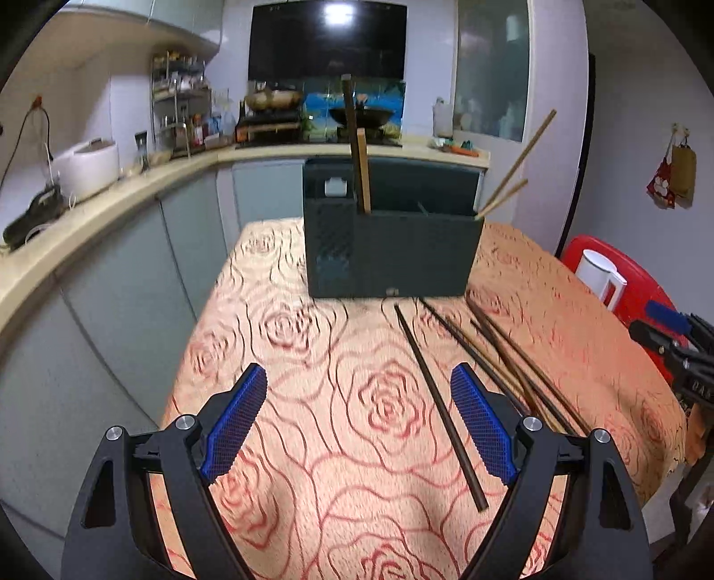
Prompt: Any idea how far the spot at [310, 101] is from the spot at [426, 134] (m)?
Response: Approx. 0.73 metres.

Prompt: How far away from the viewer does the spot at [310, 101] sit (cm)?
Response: Approx. 129 centimetres.

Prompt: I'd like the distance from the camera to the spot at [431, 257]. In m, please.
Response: Approx. 0.32 metres.

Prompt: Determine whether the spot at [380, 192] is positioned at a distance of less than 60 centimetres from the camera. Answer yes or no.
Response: Yes.

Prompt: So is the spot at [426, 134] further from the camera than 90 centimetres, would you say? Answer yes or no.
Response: Yes.

